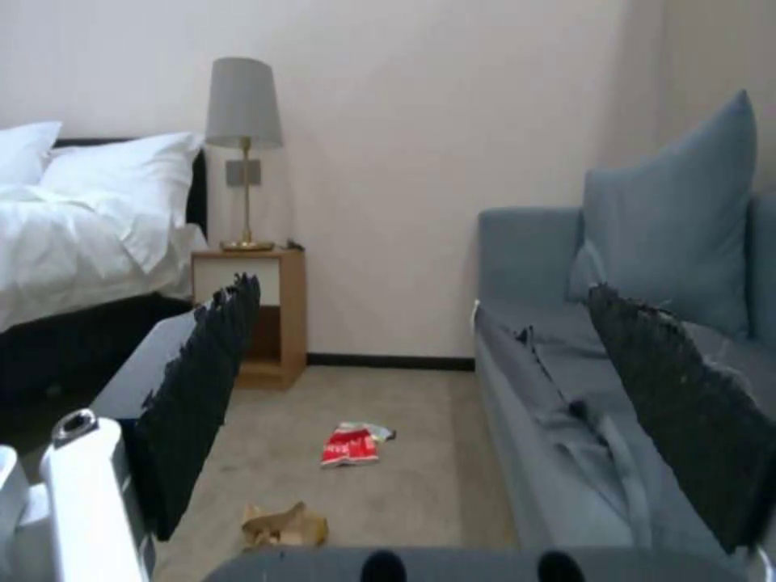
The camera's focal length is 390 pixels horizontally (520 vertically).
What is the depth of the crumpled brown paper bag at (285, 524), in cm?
82.1
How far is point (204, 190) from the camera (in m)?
1.959
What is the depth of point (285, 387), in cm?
168.5
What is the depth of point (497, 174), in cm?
183.4
